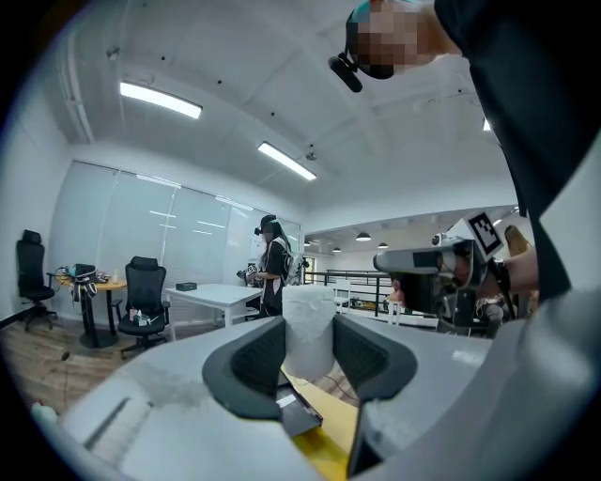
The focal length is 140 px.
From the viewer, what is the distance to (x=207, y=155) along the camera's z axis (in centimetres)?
211.5

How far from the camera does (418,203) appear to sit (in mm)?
2164

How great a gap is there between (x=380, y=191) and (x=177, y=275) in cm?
403.1

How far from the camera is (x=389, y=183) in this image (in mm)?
2572

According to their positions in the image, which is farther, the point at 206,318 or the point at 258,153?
the point at 258,153

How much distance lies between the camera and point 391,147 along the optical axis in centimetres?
238.2

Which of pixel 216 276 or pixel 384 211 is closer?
pixel 216 276

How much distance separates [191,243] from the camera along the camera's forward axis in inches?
75.91

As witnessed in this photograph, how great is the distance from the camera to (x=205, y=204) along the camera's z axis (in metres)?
2.120

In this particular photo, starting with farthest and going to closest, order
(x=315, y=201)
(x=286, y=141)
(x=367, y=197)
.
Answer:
1. (x=315, y=201)
2. (x=367, y=197)
3. (x=286, y=141)

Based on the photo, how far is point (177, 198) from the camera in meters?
1.770

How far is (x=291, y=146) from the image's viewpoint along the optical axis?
7.894ft

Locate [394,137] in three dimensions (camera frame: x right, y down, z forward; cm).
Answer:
(180.2, -211.8, 213.9)

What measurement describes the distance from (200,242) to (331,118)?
10.130ft

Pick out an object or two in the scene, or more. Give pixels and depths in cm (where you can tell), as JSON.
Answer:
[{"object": "white desk", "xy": [217, 296], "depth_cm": 130.6}, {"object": "person", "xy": [271, 263]}]

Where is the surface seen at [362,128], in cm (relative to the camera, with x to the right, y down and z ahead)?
(106.3, -213.3, 207.3)

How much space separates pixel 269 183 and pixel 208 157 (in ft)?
4.673

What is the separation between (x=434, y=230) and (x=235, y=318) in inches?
246.86
